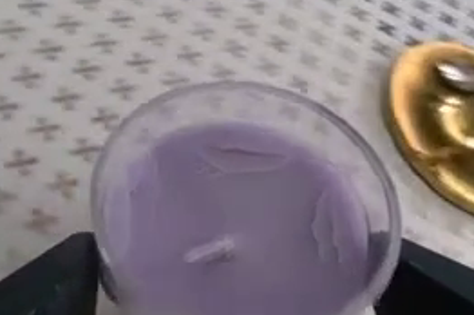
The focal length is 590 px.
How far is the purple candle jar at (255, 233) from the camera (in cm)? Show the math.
Physical size ≈ 5.3 cm
Edges: (107, 290), (389, 182)
Size in the image = √((389 − 107)² + (290 − 182)²) = 302 px
Depth = focal length × physical size / size in the image = 590 × 5.3 / 302 = 10.4 cm
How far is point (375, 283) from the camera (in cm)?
9.5
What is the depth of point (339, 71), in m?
0.189
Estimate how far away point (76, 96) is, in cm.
15.4
